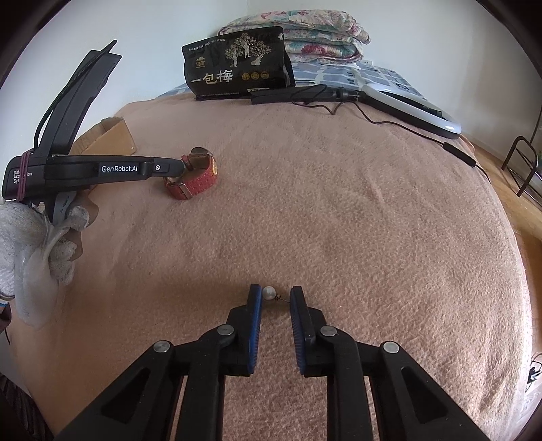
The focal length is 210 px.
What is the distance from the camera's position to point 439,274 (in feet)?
0.406

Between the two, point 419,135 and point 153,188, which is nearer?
point 153,188

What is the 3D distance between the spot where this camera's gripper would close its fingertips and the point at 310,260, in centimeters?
3.4

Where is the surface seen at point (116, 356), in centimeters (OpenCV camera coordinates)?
(-11.7, 9.0, 10.3)

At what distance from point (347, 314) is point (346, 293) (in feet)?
0.047

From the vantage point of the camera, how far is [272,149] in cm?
22.7

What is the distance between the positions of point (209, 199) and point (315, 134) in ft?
0.540

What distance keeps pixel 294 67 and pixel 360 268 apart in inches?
34.83

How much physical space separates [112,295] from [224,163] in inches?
6.94

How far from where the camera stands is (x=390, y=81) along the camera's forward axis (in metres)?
0.609

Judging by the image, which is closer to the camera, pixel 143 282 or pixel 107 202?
pixel 143 282

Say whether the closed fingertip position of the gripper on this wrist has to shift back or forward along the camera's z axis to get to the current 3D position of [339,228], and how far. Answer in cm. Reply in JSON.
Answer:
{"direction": "forward", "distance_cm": 2.6}

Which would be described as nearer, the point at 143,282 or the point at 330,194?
the point at 143,282

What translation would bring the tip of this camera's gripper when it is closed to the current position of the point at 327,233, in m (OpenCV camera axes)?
(0.040, -0.038, 0.024)

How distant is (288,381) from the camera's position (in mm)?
98

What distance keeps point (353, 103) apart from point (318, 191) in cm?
28.3

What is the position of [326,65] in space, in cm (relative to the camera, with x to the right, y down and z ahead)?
(24.8, -79.0, 70.6)

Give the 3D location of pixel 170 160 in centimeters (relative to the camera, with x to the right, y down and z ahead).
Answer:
(-10.0, -7.4, 17.8)

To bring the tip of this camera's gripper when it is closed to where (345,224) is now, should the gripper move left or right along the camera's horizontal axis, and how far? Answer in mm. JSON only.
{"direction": "right", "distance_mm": 56}

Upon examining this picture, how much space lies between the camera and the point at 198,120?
0.307 meters

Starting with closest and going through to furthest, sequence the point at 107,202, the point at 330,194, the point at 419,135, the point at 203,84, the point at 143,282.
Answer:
the point at 143,282
the point at 330,194
the point at 107,202
the point at 419,135
the point at 203,84

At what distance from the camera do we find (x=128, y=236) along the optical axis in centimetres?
16.6

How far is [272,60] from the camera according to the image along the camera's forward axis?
28.1 centimetres

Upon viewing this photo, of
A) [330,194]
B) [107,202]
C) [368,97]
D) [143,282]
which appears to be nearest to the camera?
[143,282]

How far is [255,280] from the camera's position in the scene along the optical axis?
0.447 ft

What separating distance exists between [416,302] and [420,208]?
3.75 inches

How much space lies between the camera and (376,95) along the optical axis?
30.4cm
